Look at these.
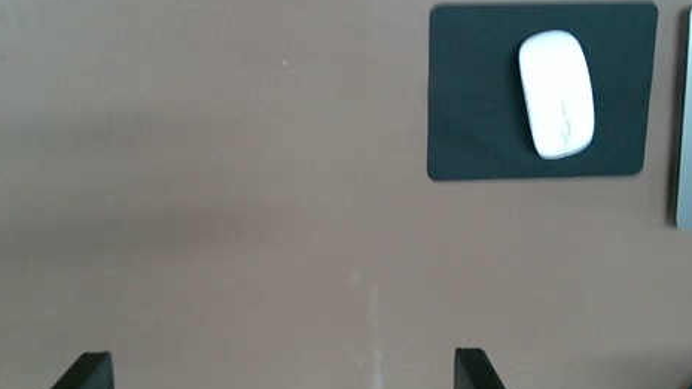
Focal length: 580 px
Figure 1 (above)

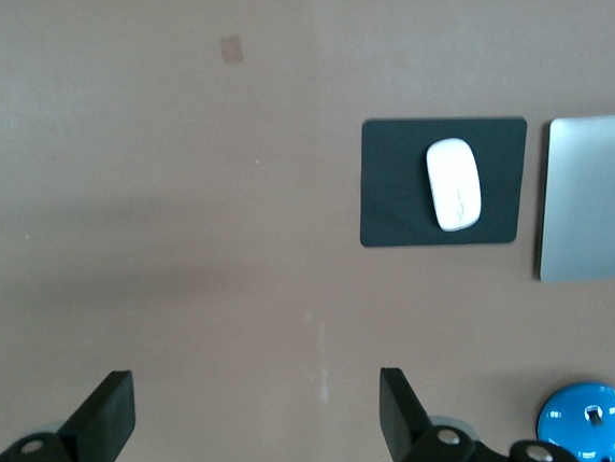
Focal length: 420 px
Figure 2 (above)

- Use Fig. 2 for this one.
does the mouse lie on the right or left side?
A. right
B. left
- A
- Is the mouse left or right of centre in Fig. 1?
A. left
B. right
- B
